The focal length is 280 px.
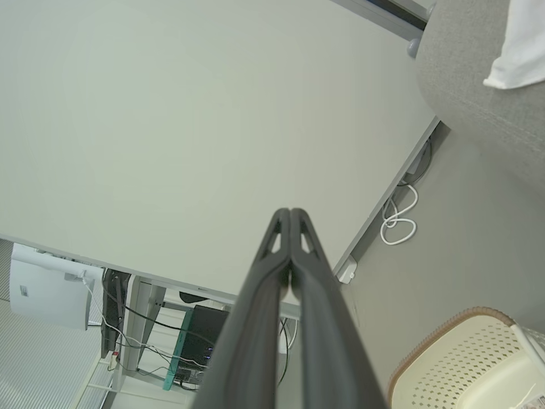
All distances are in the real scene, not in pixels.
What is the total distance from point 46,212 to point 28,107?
12.80 inches

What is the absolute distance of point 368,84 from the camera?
2.157 ft

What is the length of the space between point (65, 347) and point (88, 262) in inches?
68.76

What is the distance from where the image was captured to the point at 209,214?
868mm

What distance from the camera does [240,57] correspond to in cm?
63.4

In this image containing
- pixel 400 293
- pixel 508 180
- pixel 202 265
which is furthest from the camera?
pixel 202 265

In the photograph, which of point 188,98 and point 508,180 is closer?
point 508,180

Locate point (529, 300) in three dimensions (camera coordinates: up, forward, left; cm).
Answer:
(-16.2, 42.5, -43.4)

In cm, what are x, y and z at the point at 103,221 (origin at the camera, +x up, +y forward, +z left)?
(-5.3, 88.7, 52.0)

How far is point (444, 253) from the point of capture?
24.85 inches

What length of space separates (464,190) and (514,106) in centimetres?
51.6

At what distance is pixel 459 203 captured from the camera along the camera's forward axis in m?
0.631

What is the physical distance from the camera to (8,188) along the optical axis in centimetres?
82.7

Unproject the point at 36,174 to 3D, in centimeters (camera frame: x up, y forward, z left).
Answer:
(8.5, 79.9, 65.7)

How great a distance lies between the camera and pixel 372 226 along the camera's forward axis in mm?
977

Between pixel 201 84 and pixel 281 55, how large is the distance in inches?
7.85

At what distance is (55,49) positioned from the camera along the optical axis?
62.8 centimetres

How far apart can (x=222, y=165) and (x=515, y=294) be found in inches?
27.86

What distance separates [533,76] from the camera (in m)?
0.174

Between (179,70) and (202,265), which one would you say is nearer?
(179,70)

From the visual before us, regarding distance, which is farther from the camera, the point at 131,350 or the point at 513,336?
the point at 131,350

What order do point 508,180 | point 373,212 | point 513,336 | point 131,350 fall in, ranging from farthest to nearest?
point 131,350 > point 373,212 > point 508,180 > point 513,336

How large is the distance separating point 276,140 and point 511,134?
57.5 centimetres
